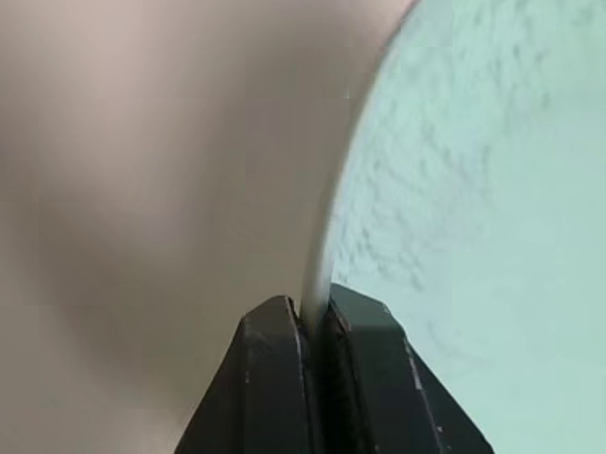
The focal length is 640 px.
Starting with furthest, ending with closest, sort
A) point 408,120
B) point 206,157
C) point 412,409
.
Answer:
point 206,157
point 408,120
point 412,409

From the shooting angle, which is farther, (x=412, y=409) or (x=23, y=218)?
(x=23, y=218)

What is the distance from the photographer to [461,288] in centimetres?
12.6

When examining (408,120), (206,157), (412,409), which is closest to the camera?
(412,409)

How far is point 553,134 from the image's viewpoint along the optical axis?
14.6 centimetres

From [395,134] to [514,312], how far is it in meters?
0.045

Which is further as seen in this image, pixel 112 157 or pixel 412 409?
pixel 112 157

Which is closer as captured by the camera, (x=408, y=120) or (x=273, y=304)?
(x=273, y=304)

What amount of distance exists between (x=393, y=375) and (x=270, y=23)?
0.489ft

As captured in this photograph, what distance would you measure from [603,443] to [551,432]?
0.65 inches

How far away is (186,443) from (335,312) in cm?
2.7

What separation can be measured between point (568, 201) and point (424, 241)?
0.042 metres

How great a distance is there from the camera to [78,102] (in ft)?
0.473

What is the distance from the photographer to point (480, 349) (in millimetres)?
126

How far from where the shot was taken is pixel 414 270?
0.120m

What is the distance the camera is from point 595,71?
15.3 cm

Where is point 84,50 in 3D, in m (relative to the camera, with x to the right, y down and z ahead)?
(-0.052, -0.042, 0.150)

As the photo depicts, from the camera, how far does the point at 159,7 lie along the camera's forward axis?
0.171 metres

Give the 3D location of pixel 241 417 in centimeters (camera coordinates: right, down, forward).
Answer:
(-0.6, 2.0, 6.5)

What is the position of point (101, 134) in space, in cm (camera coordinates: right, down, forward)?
(-4.7, -2.1, 14.6)

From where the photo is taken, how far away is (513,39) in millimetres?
139

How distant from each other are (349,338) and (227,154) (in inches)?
4.06

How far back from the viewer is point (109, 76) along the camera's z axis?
0.502 feet
